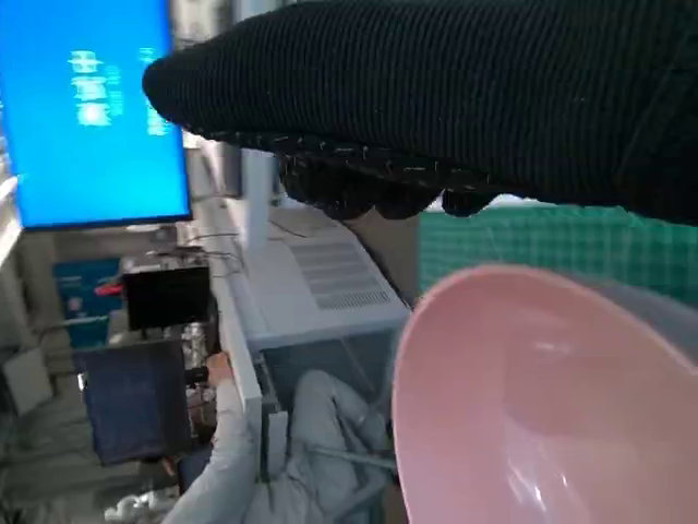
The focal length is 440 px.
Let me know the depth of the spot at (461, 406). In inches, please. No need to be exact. 9
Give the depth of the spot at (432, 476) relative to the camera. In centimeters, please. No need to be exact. 22
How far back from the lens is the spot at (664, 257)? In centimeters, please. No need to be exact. 22
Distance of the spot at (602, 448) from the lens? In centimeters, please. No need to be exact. 18
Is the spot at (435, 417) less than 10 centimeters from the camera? No
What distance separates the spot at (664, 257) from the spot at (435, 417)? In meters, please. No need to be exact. 0.14
